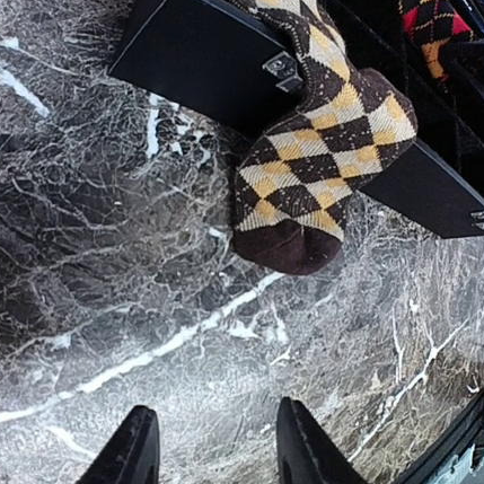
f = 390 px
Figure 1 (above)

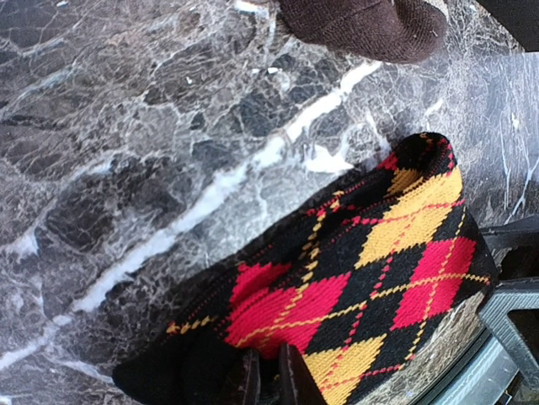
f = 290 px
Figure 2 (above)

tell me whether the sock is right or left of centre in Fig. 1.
right

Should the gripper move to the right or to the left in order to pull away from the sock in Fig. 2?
left

